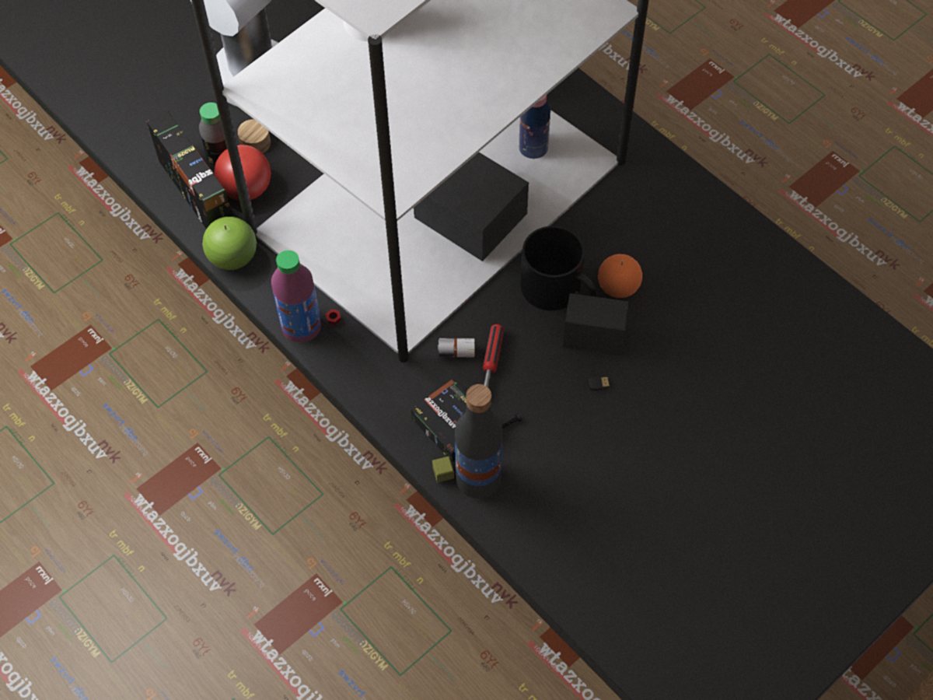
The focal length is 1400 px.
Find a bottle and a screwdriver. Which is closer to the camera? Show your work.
Bottle: pixel (478, 446), depth ≈ 173.9 cm
Screwdriver: pixel (493, 351), depth ≈ 195.7 cm
Comparison: 173.9 < 195.7
Closer: bottle
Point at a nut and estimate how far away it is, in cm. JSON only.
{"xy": [333, 320], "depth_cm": 199.6}
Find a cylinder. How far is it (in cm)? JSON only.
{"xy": [254, 135], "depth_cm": 214.5}
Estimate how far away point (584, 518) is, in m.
1.848
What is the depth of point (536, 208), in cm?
209.9
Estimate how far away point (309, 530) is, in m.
2.596
